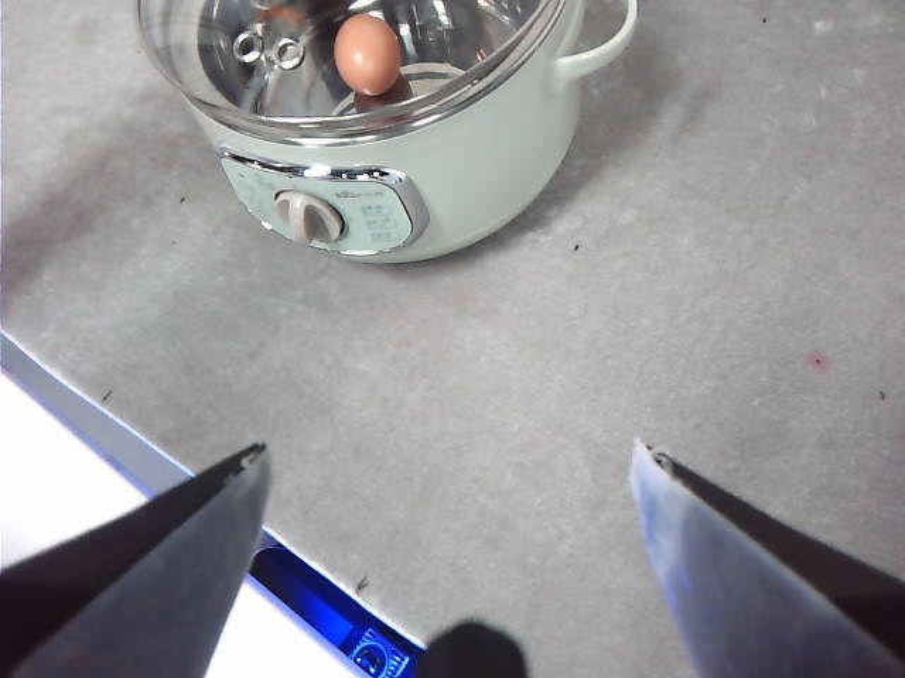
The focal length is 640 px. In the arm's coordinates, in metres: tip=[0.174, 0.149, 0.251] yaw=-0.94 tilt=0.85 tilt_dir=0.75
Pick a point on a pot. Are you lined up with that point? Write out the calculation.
Pot: pixel (403, 175)
Where the gripper would land, going straight down: (515, 583)
Gap right in the picture ≈ -0.047 m
Gap up in the picture ≈ 0.189 m
Picture right, in the arm's axes = (cos(yaw), sin(yaw)) = (cos(-0.94), sin(-0.94)) = (0.590, -0.808)
Picture up, in the arm's axes = (-sin(yaw), cos(yaw)) = (0.808, 0.590)
Move = gap right × picture right + gap up × picture up = -0.047 × (0.590, -0.808) + 0.189 × (0.808, 0.590) = (0.125, 0.149) m
Target = tip + move = (0.174, 0.149) + (0.125, 0.149) = (0.299, 0.298) m
Distance to move = √(0.125² + 0.149²) = 0.194 m
Lined up (within 0.02 m)? 0.194 ≥ 0.02, so no
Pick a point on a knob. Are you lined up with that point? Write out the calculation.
Knob: pixel (313, 219)
Where the gripper would land, going straight down: (515, 583)
Gap right in the picture ≈ -0.102 m
Gap up in the picture ≈ 0.181 m
Picture right, in the arm's axes = (cos(yaw), sin(yaw)) = (cos(-0.94), sin(-0.94)) = (0.590, -0.808)
Picture up, in the arm's axes = (-sin(yaw), cos(yaw)) = (0.808, 0.590)
Move = gap right × picture right + gap up × picture up = -0.102 × (0.590, -0.808) + 0.181 × (0.808, 0.590) = (0.086, 0.189) m
Target = tip + move = (0.174, 0.149) + (0.086, 0.189) = (0.260, 0.338) m
Distance to move = √(0.086² + 0.189²) = 0.208 m
Lined up (within 0.02 m)? 0.208 ≥ 0.02, so no
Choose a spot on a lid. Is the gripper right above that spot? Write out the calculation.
Lid: pixel (249, 60)
Where the gripper would land, going straight down: (515, 583)
Gap right in the picture ≈ -0.152 m
Gap up in the picture ≈ 0.299 m
Picture right, in the arm's axes = (cos(yaw), sin(yaw)) = (cos(-0.94), sin(-0.94)) = (0.590, -0.808)
Picture up, in the arm's axes = (-sin(yaw), cos(yaw)) = (0.808, 0.590)
Move = gap right × picture right + gap up × picture up = -0.152 × (0.590, -0.808) + 0.299 × (0.808, 0.590) = (0.152, 0.299) m
Target = tip + move = (0.174, 0.149) + (0.152, 0.299) = (0.326, 0.448) m
Distance to move = √(0.152² + 0.299²) = 0.335 m
Lined up (within 0.02 m)? 0.335 ≥ 0.02, so no
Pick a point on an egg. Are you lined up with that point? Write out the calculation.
Egg: pixel (365, 48)
Where the gripper would land, going straight down: (515, 583)
Gap right in the picture ≈ -0.079 m
Gap up in the picture ≈ 0.304 m
Picture right, in the arm's axes = (cos(yaw), sin(yaw)) = (cos(-0.94), sin(-0.94)) = (0.590, -0.808)
Picture up, in the arm's axes = (-sin(yaw), cos(yaw)) = (0.808, 0.590)
Move = gap right × picture right + gap up × picture up = -0.079 × (0.590, -0.808) + 0.304 × (0.808, 0.590) = (0.199, 0.243) m
Target = tip + move = (0.174, 0.149) + (0.199, 0.243) = (0.373, 0.392) m
Distance to move = √(0.199² + 0.243²) = 0.314 m
Lined up (within 0.02 m)? 0.314 ≥ 0.02, so no
